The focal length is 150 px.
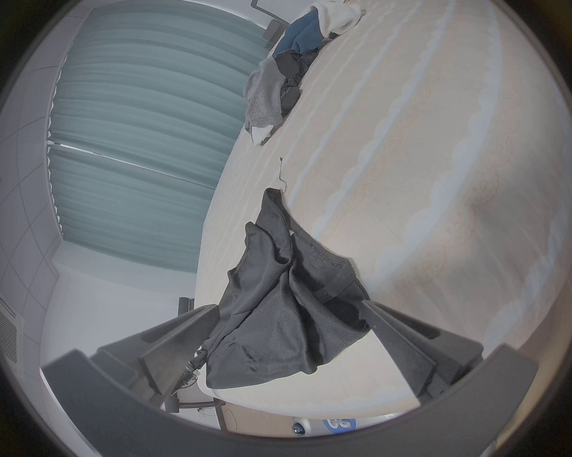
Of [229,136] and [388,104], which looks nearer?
[388,104]

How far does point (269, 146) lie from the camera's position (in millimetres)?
342

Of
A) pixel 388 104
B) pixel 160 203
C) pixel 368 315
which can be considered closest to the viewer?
pixel 368 315

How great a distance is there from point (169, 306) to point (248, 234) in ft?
9.367

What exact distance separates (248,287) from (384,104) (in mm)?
302

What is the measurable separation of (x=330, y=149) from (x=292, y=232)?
11.0cm

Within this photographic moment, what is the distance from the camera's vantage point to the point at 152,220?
1.566 m

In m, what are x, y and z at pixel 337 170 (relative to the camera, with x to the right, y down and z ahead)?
(0.053, -0.060, 0.150)

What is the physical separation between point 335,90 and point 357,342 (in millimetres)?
307

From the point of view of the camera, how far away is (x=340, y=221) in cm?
13.4

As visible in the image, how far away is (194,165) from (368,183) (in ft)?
5.709

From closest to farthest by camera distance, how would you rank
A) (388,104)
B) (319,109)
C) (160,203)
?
(388,104) < (319,109) < (160,203)

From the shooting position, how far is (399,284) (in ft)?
0.265

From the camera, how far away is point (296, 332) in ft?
0.378

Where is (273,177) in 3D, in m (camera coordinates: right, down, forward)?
(-0.023, -0.095, 0.277)

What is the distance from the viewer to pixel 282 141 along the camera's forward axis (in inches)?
11.33

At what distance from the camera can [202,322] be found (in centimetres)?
6.9

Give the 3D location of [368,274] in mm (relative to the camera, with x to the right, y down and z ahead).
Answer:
(60, 33, 100)

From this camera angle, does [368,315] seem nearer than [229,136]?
Yes

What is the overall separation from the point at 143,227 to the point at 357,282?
7.916 ft

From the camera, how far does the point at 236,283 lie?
27.1 cm

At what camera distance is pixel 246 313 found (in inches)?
8.60

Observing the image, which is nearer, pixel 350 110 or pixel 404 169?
pixel 404 169
